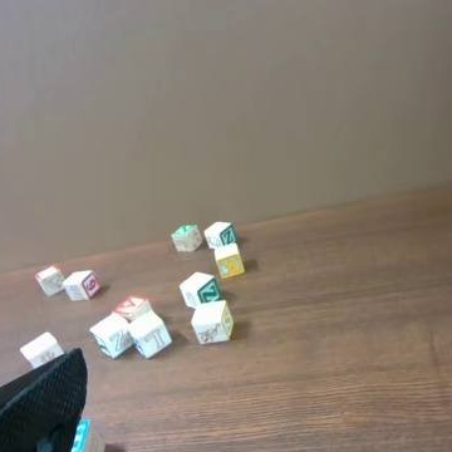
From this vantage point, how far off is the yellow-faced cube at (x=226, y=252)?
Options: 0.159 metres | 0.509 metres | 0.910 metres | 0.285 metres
0.509 metres
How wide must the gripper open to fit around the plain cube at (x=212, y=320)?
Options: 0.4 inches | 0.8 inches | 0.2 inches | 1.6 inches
1.6 inches
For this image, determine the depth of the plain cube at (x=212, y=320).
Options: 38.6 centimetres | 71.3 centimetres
38.6 centimetres
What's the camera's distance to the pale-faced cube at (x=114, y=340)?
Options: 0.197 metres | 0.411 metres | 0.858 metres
0.411 metres
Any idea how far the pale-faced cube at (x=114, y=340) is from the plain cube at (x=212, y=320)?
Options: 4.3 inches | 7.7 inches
4.3 inches
